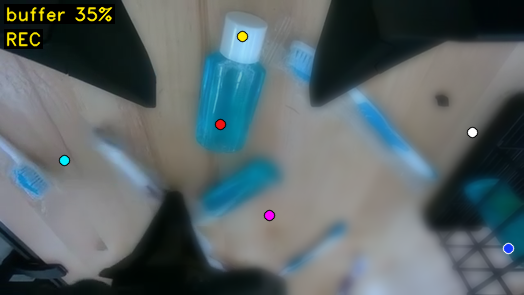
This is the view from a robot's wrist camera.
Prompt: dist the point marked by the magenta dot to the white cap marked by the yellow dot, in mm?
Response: About 190 millimetres

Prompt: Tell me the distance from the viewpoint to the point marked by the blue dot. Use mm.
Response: About 189 millimetres

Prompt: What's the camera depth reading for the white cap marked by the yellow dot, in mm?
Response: About 135 millimetres

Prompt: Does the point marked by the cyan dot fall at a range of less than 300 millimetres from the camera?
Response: Yep

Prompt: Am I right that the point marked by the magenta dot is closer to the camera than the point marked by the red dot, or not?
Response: Nope

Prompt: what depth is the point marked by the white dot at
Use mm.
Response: About 205 millimetres

